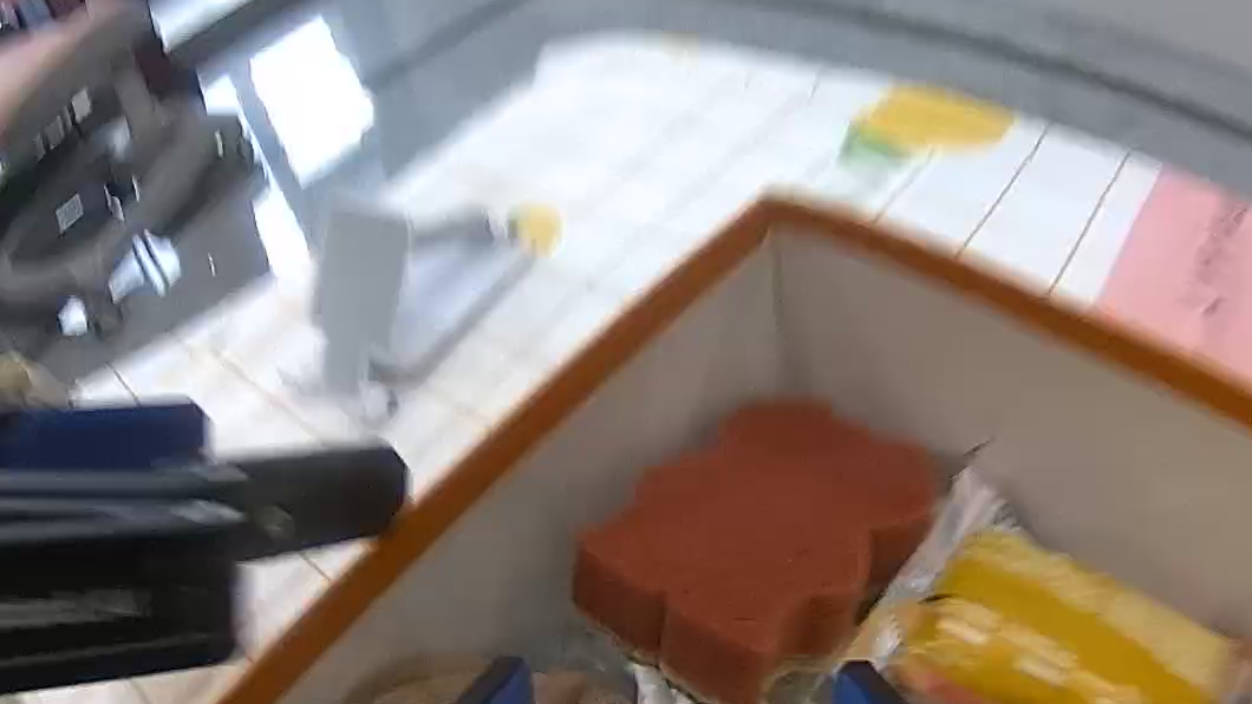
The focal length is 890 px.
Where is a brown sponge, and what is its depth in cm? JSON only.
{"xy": [742, 559], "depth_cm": 23.4}
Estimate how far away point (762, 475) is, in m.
0.265
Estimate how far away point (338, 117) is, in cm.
151.4
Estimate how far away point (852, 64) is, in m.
1.325
